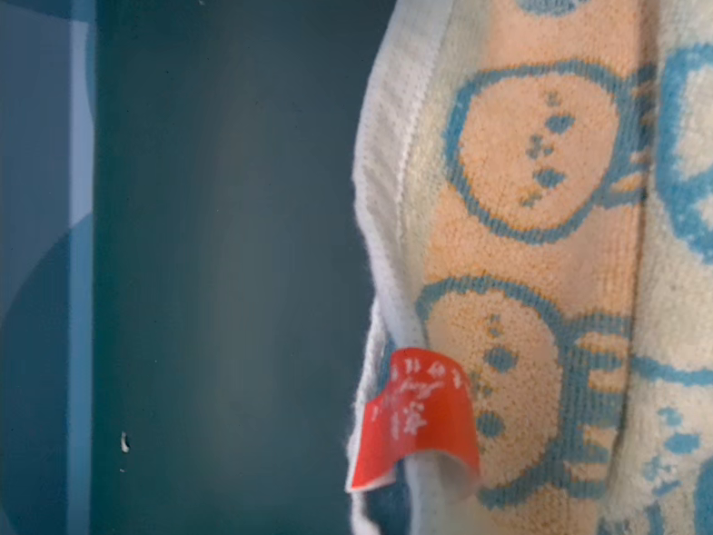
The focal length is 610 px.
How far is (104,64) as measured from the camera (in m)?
0.420

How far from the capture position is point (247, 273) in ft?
0.944

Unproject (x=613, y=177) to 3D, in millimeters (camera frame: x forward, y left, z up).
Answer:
(126, -56, 17)

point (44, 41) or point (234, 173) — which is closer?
point (234, 173)

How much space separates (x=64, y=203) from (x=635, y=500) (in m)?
0.398

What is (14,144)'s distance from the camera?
0.404 metres

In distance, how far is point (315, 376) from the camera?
0.248 metres

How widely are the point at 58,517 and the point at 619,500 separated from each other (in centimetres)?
41.2

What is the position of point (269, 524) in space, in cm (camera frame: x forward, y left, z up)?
(27.0, 3.7, -10.7)

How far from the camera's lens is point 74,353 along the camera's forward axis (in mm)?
431

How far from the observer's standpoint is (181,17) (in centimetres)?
34.4

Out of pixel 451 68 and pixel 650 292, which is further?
pixel 451 68

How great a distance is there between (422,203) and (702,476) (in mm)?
84

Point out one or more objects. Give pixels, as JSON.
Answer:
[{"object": "red label", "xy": [416, 418]}]

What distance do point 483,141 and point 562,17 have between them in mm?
31

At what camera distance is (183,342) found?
33.3cm

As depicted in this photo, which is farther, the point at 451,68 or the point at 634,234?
the point at 451,68

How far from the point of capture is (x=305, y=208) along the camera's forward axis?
25.5 centimetres
